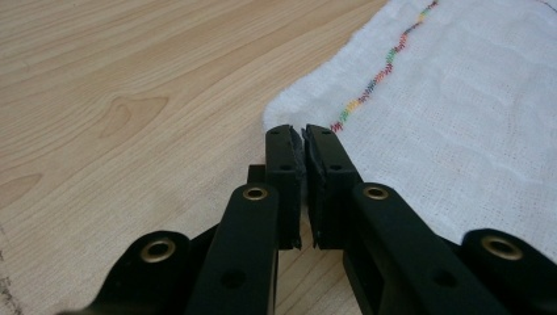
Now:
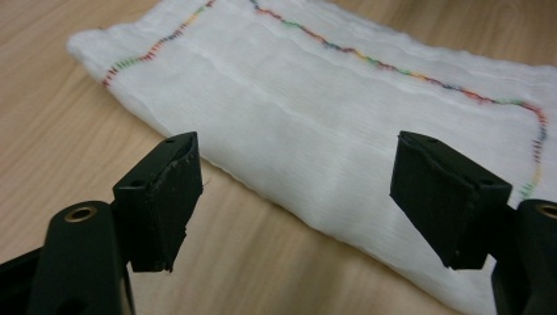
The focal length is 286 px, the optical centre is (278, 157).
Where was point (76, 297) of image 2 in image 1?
on the gripper
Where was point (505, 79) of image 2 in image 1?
out of view
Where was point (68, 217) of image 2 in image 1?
on the gripper
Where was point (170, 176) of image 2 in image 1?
on the gripper
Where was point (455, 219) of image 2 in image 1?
on the gripper
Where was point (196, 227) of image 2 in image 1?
out of view
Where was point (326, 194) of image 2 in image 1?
out of view
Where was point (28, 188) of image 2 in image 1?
hidden
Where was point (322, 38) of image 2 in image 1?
out of view
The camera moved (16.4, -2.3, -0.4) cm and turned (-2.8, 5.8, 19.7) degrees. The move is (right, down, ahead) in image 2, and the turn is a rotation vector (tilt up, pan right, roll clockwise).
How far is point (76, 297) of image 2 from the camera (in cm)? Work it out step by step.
In image 1: it moves with the camera, so can't triangulate
Depth ≈ 4.7 cm
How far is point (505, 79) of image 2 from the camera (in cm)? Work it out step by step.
In image 1: out of view, so can't triangulate
Depth ≈ 17.6 cm
